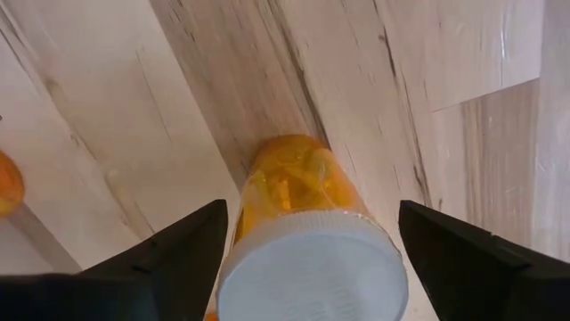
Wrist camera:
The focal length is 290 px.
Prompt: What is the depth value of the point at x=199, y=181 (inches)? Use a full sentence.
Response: The camera sees the point at x=199, y=181 at a depth of 4.9in.

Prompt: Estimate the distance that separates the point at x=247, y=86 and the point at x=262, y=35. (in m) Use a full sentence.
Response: The straight-line distance between the point at x=247, y=86 and the point at x=262, y=35 is 0.019m.

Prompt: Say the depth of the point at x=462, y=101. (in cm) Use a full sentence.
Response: In camera coordinates, the point at x=462, y=101 has a depth of 11.6cm.

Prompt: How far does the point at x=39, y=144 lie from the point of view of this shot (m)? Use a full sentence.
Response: The point at x=39, y=144 is at a depth of 0.113m.

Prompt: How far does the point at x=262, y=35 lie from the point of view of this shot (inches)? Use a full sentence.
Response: The point at x=262, y=35 sits 4.0in from the camera.

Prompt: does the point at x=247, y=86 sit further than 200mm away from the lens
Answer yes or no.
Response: no

